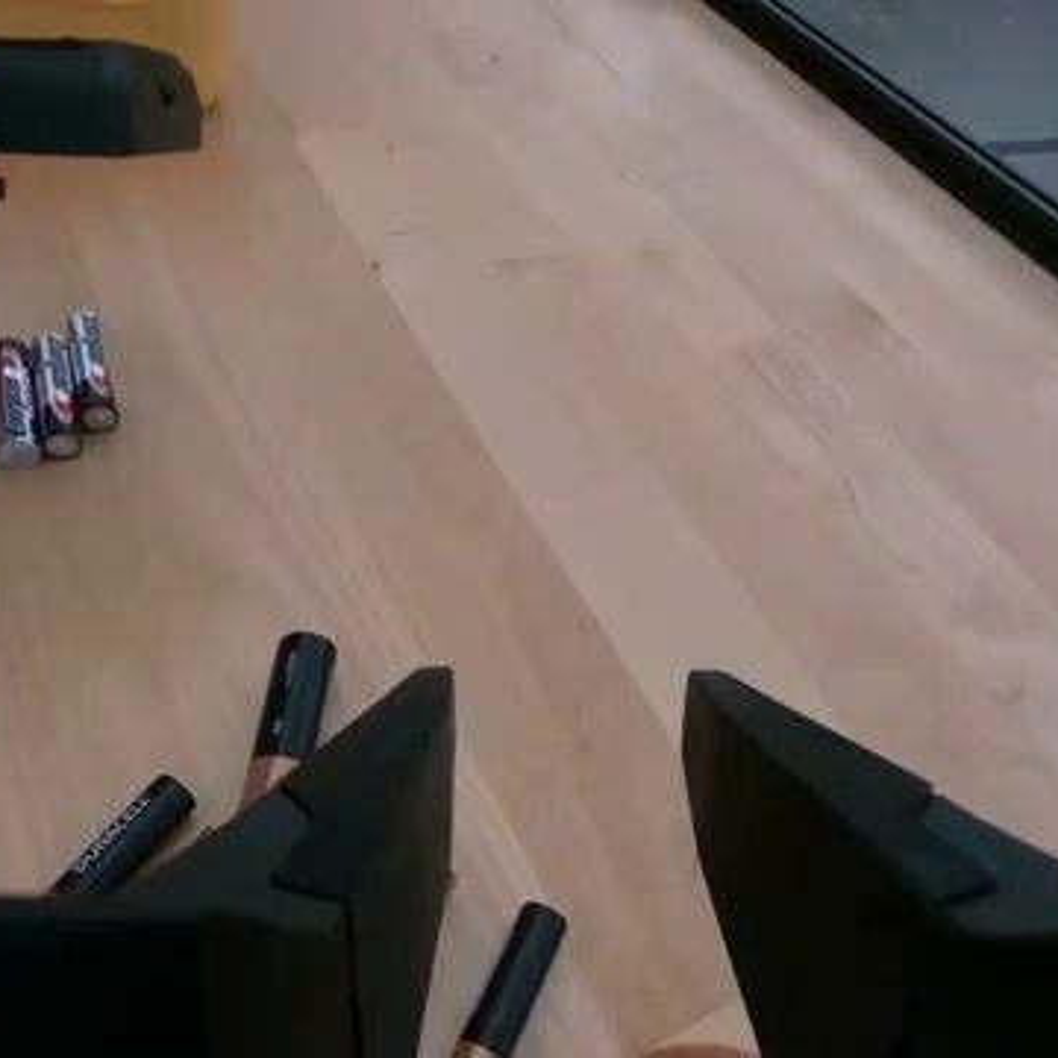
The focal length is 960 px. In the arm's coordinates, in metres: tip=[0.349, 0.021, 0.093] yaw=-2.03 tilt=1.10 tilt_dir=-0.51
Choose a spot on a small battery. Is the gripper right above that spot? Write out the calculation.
Small battery: at (98, 407)
Where the gripper would land: (485, 980)
Gap right in the image: about -0.107 m
Gap up in the image: about 0.140 m
Image right, in the arm's axes = (cos(yaw), sin(yaw)) = (cos(-2.03), sin(-2.03)) = (-0.443, -0.896)
Image up, in the arm's axes = (-sin(yaw), cos(yaw)) = (0.896, -0.443)
Move = gap right * image right + gap up * image up = -0.107 * (-0.443, -0.896) + 0.140 * (0.896, -0.443) = (0.173, 0.034) m
Target = tip + move = (0.349, 0.021) + (0.173, 0.034) = (0.522, 0.055) m
Distance to move = sqrt(0.173^2 + 0.034^2) = 0.176 m
Lined up (within 0.02 m)? 0.176 >= 0.02, so no
